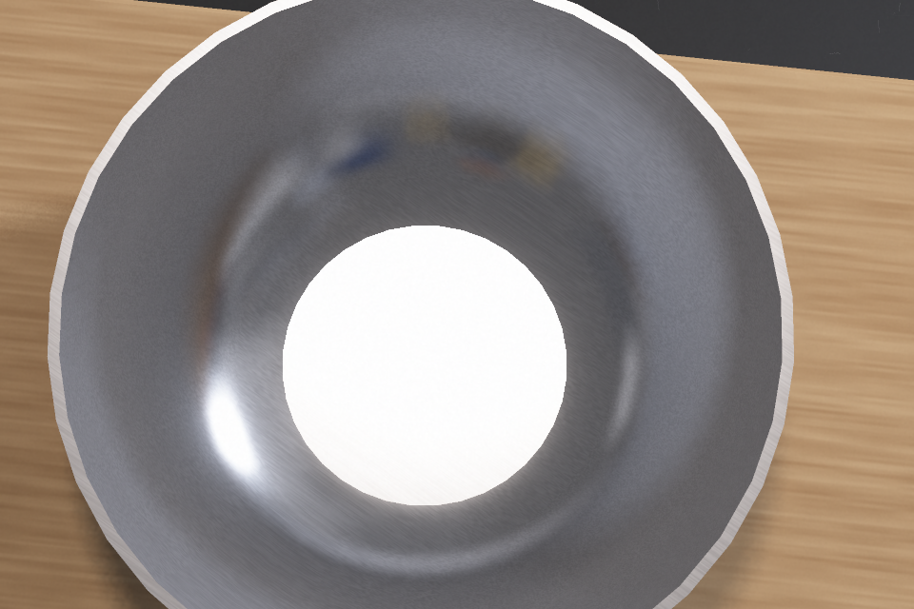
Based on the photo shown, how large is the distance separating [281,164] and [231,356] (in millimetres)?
55

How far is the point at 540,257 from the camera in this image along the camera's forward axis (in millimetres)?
635

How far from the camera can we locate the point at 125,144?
58.8 centimetres

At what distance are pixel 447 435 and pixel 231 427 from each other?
5.9 centimetres

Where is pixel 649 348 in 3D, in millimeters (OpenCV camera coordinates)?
(53, 12, 621)

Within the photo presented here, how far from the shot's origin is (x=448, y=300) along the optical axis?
24.97 inches

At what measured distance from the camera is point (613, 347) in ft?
2.06

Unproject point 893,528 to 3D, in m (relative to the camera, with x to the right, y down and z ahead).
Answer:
(0.121, 0.062, 0.625)

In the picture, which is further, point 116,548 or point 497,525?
point 497,525

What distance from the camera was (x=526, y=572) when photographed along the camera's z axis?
0.61 m

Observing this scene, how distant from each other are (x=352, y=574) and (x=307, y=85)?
0.13 meters

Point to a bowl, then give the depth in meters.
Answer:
(421,317), 0.633 meters

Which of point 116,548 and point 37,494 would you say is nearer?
point 116,548

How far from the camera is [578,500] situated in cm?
61.6

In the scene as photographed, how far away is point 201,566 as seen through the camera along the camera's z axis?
1.925 ft

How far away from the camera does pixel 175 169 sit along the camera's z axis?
1.997 feet

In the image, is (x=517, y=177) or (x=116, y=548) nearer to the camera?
(x=116, y=548)

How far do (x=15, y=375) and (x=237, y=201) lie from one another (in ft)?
0.26
